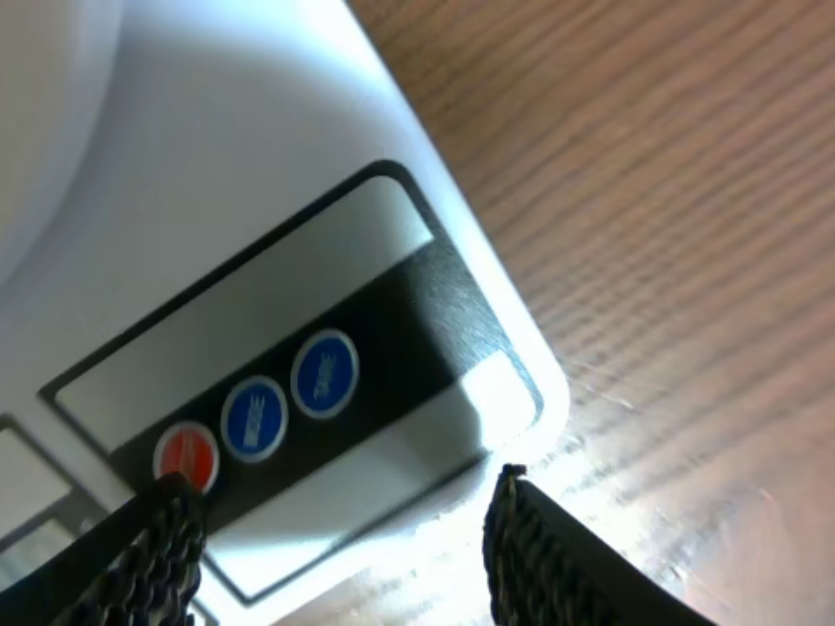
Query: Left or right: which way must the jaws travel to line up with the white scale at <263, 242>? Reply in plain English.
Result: In the photo, the white scale at <263, 242> is found to the left of the gripper.
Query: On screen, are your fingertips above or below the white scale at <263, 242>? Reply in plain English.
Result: In the photo, the fingertips are below the white scale at <263, 242>.
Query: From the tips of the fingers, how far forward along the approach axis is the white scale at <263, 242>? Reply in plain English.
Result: The fingertips would draw level with the white scale at <263, 242> after a forward move of 0.4 in.
